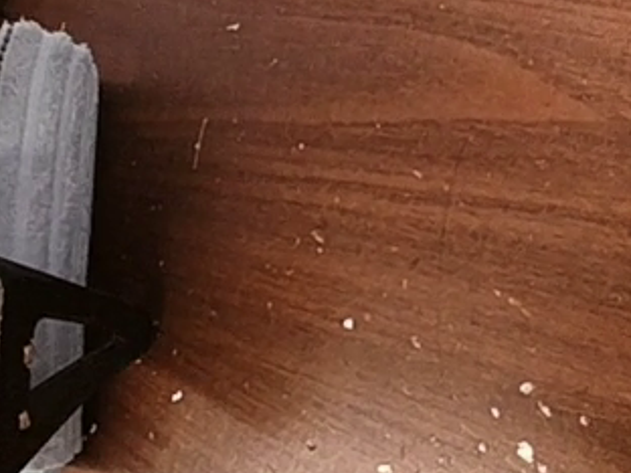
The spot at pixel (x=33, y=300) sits 0.170 metres from the camera.
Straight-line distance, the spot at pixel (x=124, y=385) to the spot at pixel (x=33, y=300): 0.083 metres.
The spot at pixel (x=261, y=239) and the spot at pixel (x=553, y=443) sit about 0.108 metres from each other.
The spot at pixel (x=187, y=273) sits 0.232 metres from the camera.
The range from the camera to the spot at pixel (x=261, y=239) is 0.215 metres.
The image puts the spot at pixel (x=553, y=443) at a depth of 0.152 metres.
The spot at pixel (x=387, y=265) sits 0.187 metres from the camera.
